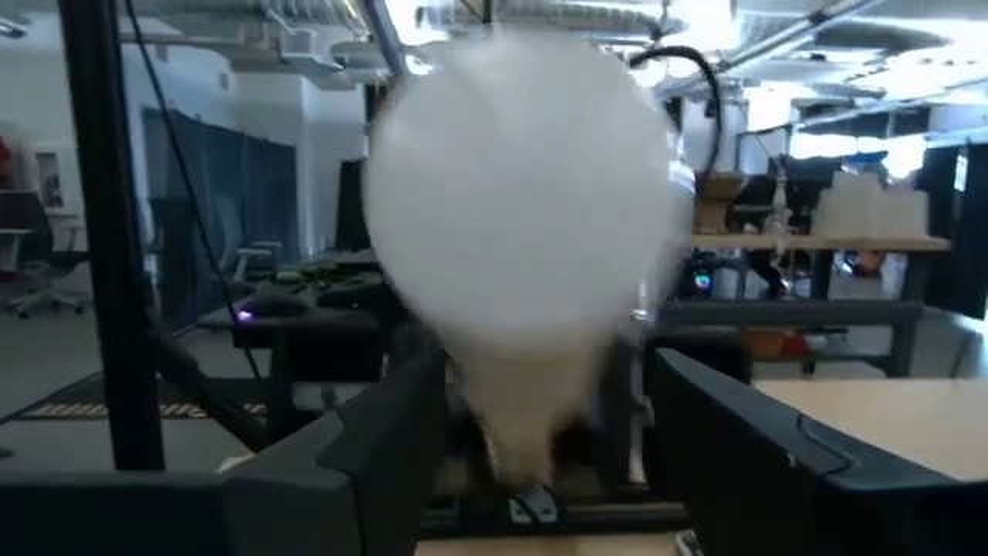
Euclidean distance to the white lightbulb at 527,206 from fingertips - 0.042 m
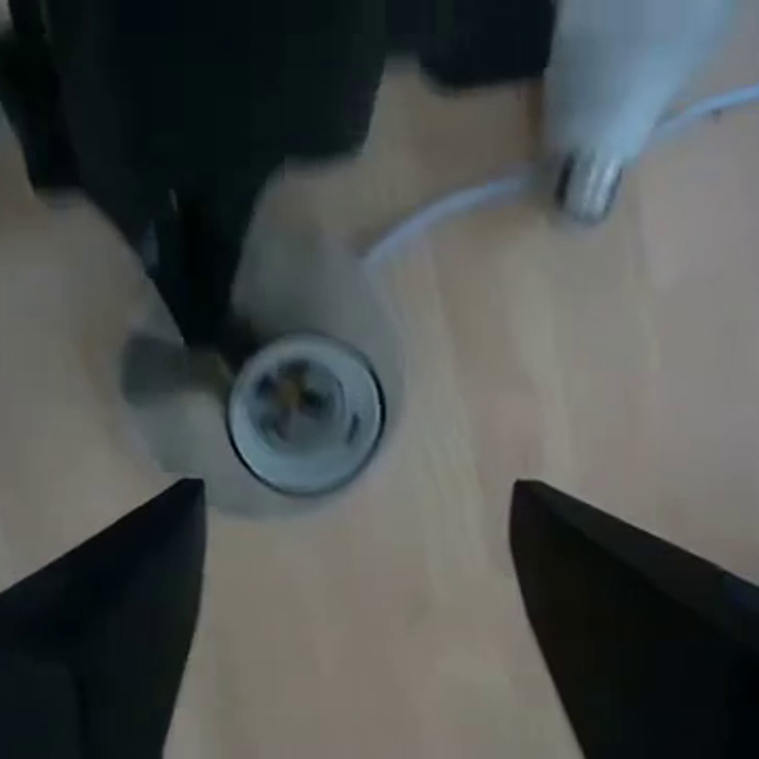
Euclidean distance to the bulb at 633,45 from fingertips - 0.187 m
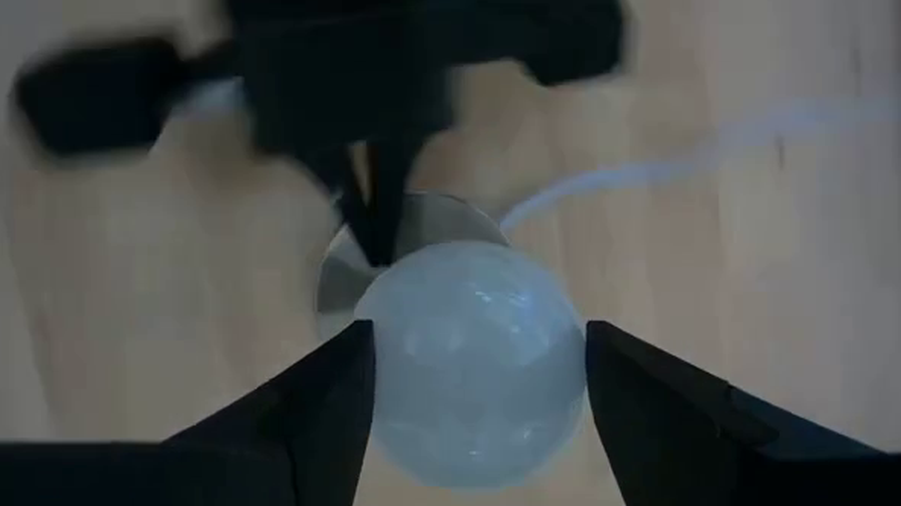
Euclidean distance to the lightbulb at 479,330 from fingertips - 0.005 m
